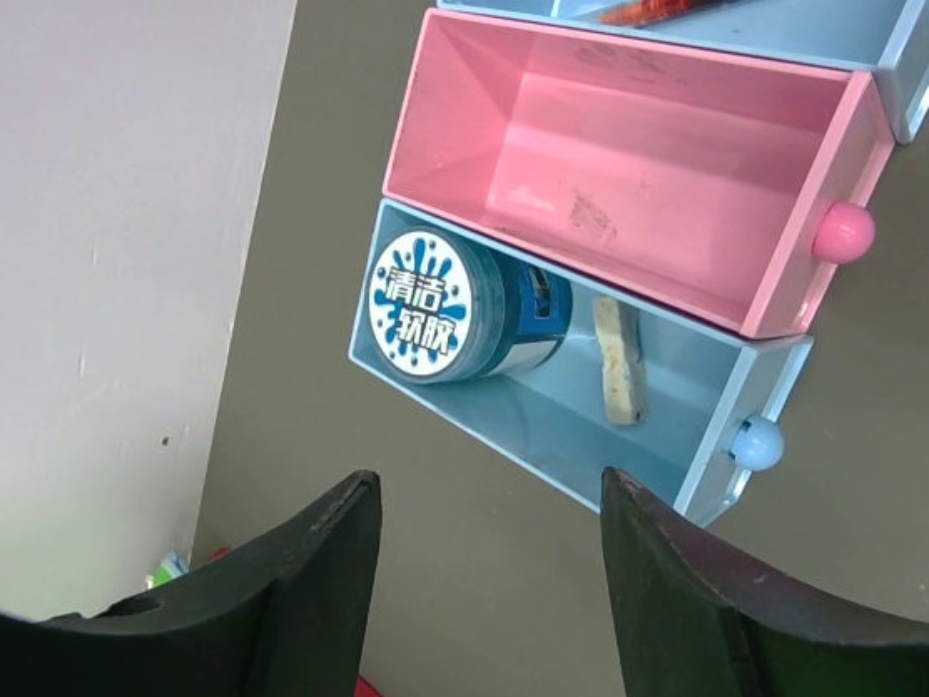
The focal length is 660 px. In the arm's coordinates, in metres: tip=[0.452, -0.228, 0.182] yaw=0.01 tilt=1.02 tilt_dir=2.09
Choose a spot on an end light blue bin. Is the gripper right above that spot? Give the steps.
End light blue bin: pixel (714, 368)
Spot straight below the gripper: (726, 439)
Error right in the image ≈ -0.004 m
Error up in the image ≈ 0.030 m
Image right, in the arm's axes = (cos(yaw), sin(yaw)) = (cos(0.01), sin(0.01)) = (1.000, 0.010)
Image up, in the arm's axes = (-sin(yaw), cos(yaw)) = (-0.010, 1.000)
Move = error right × image right + error up × image up = -0.004 × (1.000, 0.010) + 0.030 × (-0.010, 1.000) = (-0.004, 0.030) m
Goal = tip + move = (0.452, -0.228) + (-0.004, 0.030) = (0.448, -0.198) m
Distance to move = √((-0.004)² + 0.030²) = 0.030 m
Lined up (within 0.02 m)? 0.030 ≥ 0.02, so no
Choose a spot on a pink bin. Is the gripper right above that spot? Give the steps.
Pink bin: pixel (699, 179)
Spot straight below the gripper: (726, 439)
Error right in the image ≈ -0.009 m
Error up in the image ≈ 0.107 m
Image right, in the arm's axes = (cos(yaw), sin(yaw)) = (cos(0.01), sin(0.01)) = (1.000, 0.010)
Image up, in the arm's axes = (-sin(yaw), cos(yaw)) = (-0.010, 1.000)
Move = error right × image right + error up × image up = -0.009 × (1.000, 0.010) + 0.107 × (-0.010, 1.000) = (-0.010, 0.107) m
Goal = tip + move = (0.452, -0.228) + (-0.010, 0.107) = (0.442, -0.121) m
Distance to move = √((-0.010)² + 0.107²) = 0.107 m
Lined up (within 0.02 m)? 0.107 ≥ 0.02, so no
